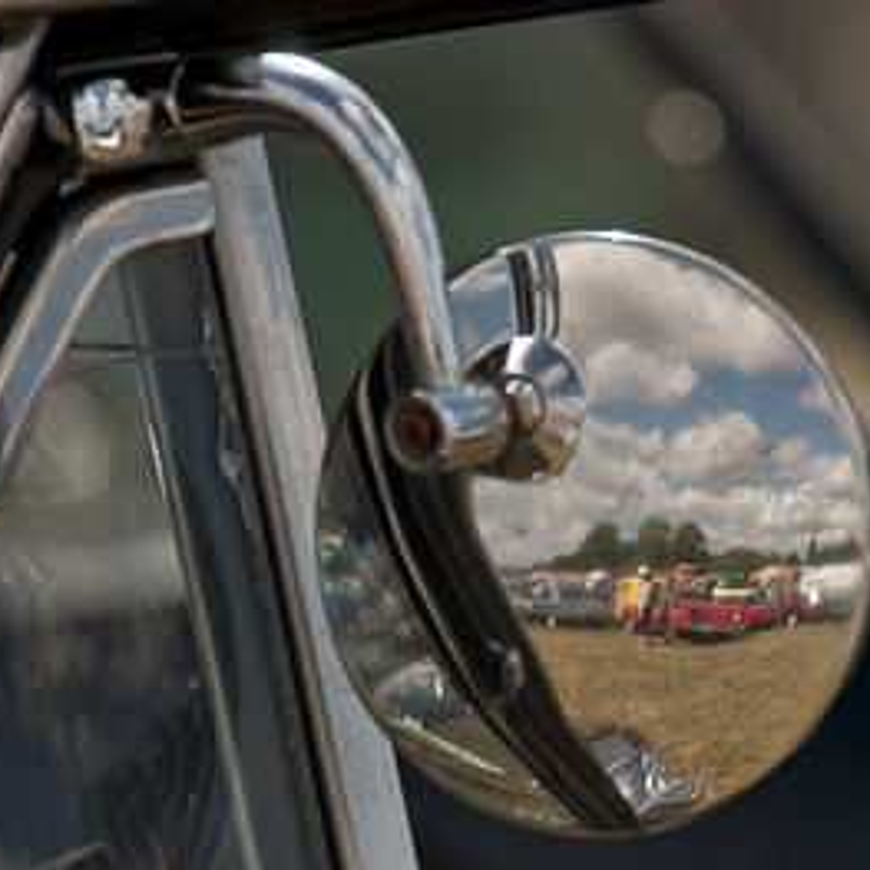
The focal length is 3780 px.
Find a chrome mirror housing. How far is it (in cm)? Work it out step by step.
Pixel: (573, 504)
Endpoints: (276, 54), (752, 782)
Span in the image = √((752 - 276)² + (782 - 54)²) = 870 px
True span ≈ 17.5 cm
Distance from the camera = focal length × true span / span in the image = 3780 × 17.5 / 870 = 76.0 cm
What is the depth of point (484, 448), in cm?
74.0
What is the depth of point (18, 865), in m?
0.813
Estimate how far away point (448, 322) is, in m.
0.750
